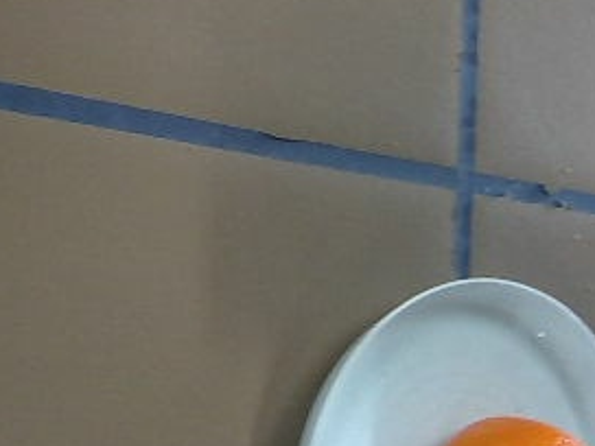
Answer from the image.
Query: Under 40 in from the camera, the point at (477, 210)? Yes or no?
Result: Yes
Query: The point at (110, 315) from the point at (18, 241), distance? A rough figure will do.
Result: 2 in
Query: Could you estimate how far the point at (18, 241) is from the camera? A rough figure will do.
Result: 14 in
Query: Find the distance between the point at (16, 180) and the camera. A rough figure will do.
Result: 14 in
Query: What is the true 3D distance from the point at (344, 16) to the point at (558, 412)? A rough figure will do.
Result: 8 in
